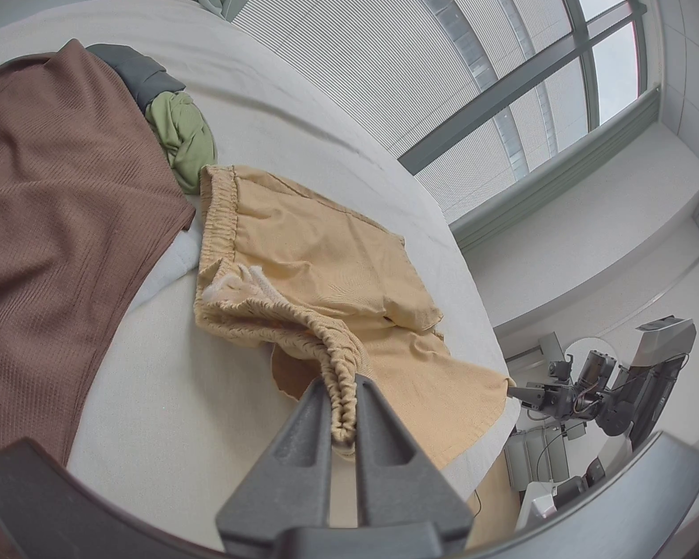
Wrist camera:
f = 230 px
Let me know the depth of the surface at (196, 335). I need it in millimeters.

around 163 mm

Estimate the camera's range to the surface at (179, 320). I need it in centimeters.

around 15.6 cm

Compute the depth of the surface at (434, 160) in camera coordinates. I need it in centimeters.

around 132.7 cm

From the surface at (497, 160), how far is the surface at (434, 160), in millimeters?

around 544 mm

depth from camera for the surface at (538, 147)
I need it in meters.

around 1.288 m

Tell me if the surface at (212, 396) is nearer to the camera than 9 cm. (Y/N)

N

